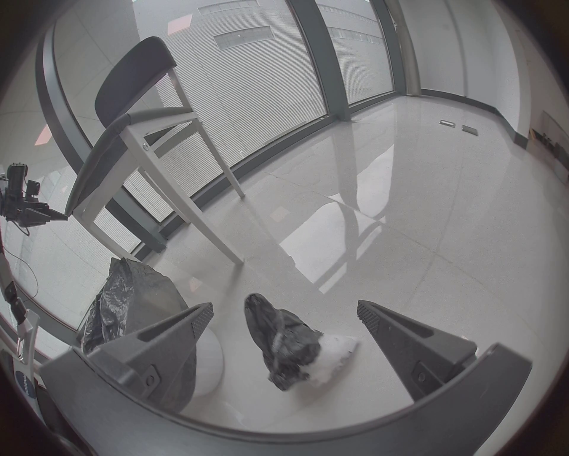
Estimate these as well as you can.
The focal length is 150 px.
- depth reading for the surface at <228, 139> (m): 0.766
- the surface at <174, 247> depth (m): 0.640
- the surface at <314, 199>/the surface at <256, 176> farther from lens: surface at <256, 176>
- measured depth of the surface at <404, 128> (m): 0.630
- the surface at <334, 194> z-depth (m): 0.471
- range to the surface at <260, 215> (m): 0.536
